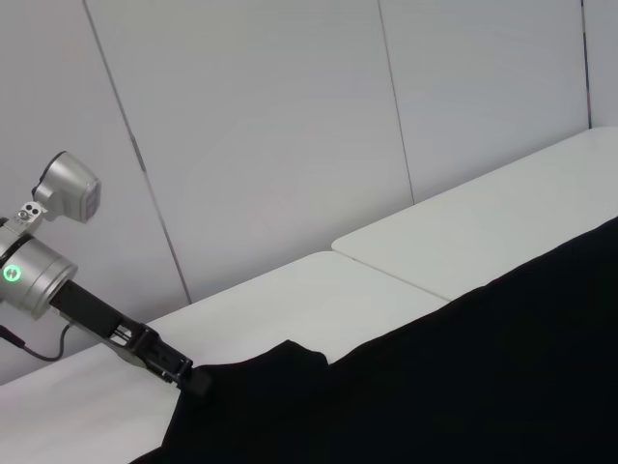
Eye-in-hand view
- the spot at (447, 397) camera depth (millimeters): 463
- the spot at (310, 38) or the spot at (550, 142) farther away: spot at (550, 142)
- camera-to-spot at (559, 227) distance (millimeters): 712
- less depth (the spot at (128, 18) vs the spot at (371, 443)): spot at (371, 443)
